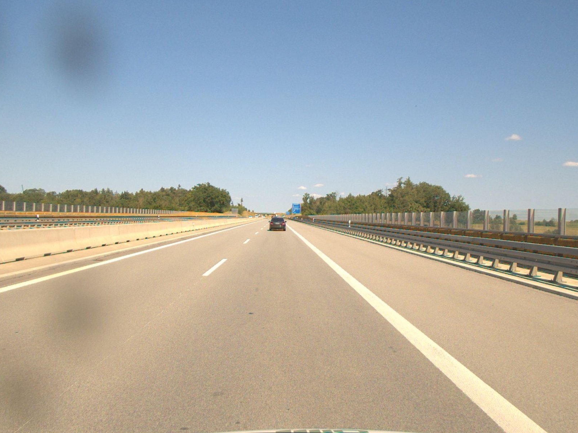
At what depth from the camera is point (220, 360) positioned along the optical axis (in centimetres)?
631

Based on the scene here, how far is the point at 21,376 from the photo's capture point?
5.69 m

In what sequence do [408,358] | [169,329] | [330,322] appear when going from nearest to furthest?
[408,358], [169,329], [330,322]

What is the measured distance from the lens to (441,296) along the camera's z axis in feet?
37.7

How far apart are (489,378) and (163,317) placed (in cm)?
507

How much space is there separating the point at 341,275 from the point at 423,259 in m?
6.27

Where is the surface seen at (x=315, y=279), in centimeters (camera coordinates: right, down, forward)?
(65, 148, 1431)

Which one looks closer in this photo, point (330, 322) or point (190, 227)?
point (330, 322)

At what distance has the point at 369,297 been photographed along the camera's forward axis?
1118 cm

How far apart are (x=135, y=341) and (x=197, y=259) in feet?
43.5

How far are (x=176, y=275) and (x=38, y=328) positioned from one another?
7.18 meters

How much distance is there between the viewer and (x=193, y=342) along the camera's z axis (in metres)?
7.28

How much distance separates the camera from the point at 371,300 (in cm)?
1088

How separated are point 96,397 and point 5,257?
40.2 feet

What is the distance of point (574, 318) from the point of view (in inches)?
354

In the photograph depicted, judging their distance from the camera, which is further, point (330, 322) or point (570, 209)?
point (570, 209)

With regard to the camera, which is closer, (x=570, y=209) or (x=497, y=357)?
(x=497, y=357)

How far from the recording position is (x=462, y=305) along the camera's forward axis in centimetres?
1031

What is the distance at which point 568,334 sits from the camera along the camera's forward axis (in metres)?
7.76

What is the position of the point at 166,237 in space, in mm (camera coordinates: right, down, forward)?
(-7595, 1235, 36207)

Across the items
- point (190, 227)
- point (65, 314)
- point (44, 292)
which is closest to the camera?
point (65, 314)

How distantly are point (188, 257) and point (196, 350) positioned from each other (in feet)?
48.9

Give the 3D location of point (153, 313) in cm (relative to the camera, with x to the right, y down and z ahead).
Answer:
(-217, 147, 934)
